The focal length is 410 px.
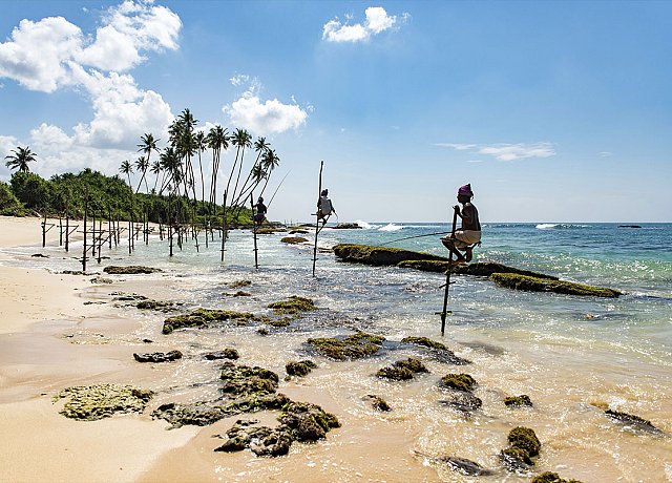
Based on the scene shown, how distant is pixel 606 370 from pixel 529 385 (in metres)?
2.19

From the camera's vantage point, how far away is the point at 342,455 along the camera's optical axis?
4.81 m

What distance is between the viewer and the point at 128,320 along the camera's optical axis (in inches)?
440

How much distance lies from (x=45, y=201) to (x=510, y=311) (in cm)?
6950

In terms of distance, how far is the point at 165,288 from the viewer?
57.3 ft

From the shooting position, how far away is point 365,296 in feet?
56.7

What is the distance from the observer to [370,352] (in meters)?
9.14

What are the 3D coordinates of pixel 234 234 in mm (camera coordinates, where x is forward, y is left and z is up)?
(76750, 18782, 1265)

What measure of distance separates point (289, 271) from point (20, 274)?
13.5 meters

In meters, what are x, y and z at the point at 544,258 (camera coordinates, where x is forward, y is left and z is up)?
(33.00, -16.61, -1.38)

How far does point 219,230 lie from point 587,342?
234ft

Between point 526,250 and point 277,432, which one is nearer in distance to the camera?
point 277,432

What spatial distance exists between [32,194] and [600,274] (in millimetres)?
71898

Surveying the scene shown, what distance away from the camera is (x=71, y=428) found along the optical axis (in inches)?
195

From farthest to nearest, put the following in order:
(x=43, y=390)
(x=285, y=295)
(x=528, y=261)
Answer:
(x=528, y=261) → (x=285, y=295) → (x=43, y=390)

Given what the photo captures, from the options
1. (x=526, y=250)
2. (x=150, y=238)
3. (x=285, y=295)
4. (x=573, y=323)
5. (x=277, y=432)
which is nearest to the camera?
(x=277, y=432)

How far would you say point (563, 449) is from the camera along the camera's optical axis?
17.3 feet

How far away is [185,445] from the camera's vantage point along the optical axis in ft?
15.7

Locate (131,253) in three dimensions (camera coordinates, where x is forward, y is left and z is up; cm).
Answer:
(3575, 1763, -104)

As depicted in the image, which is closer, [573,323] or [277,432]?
[277,432]

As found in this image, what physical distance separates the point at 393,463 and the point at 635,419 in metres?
4.04

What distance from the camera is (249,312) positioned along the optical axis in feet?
43.7

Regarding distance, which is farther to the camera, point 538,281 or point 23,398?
point 538,281
